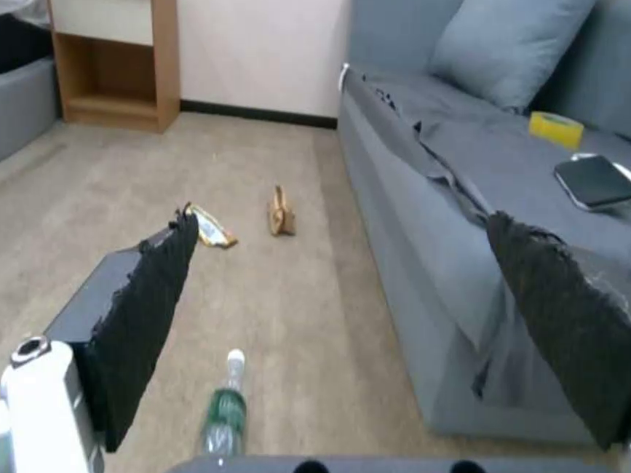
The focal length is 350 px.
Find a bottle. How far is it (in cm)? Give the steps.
Position in the image: (223, 415)
Edges: (209, 401), (246, 403)
Size in pixels = sqrt((246 - 209)**2 + (403 - 401)**2) = 37 px
Real size ~ 5.5 cm
Distance from the camera = focal length * real size / size in pixels = 350 * 5.5 / 37 = 52.0 cm
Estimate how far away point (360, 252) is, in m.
1.04
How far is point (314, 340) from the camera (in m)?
0.75
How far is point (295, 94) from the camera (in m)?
1.87
